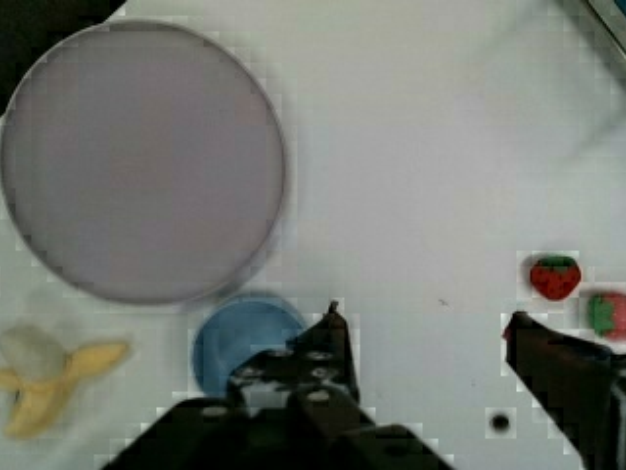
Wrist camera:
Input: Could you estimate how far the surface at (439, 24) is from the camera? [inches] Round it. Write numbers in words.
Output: Twenty-two inches.
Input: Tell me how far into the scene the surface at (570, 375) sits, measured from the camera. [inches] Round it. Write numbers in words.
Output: Six inches.
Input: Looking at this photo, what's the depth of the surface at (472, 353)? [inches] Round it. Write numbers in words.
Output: Twenty-one inches.
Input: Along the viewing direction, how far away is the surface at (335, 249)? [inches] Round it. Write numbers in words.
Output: Twenty-one inches.
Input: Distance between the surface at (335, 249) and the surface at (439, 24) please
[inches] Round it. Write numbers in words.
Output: Nine inches.
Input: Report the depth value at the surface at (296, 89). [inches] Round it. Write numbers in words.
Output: Twenty-two inches.
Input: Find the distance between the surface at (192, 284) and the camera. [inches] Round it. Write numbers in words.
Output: Twenty inches.
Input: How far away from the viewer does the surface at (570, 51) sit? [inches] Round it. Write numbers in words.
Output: Twenty-one inches.
